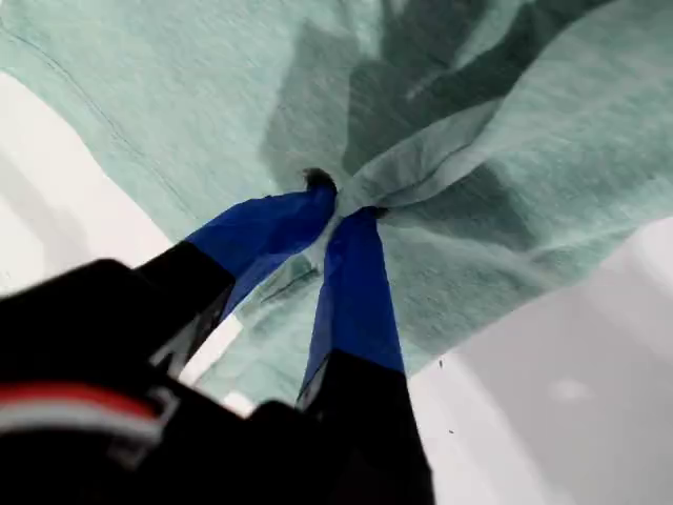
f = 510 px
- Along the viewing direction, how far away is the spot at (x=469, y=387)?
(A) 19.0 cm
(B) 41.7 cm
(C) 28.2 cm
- A
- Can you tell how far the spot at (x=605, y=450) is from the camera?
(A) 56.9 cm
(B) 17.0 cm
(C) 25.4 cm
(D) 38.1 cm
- B
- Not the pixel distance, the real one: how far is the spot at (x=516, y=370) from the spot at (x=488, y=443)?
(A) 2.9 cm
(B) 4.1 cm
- B
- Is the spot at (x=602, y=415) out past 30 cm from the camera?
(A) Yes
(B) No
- B
